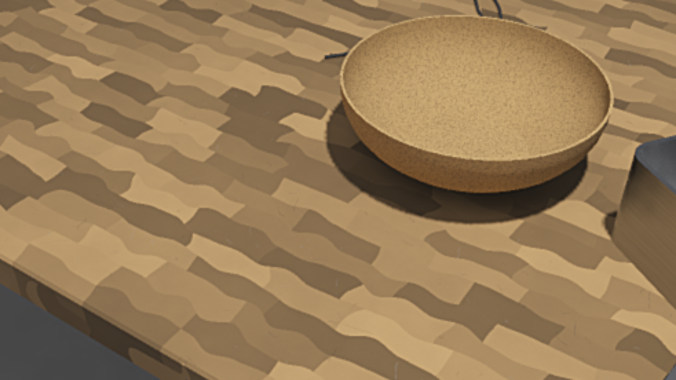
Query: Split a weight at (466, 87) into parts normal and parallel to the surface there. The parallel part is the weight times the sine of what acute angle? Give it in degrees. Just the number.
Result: 34
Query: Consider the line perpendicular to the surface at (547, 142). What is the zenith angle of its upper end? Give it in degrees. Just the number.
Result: 30
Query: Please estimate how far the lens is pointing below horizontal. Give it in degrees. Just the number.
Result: 39
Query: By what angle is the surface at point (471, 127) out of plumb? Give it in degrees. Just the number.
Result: 90
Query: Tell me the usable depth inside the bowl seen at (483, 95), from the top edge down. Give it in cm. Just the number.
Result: 5.6
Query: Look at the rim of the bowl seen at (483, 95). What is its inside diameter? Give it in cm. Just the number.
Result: 17.6
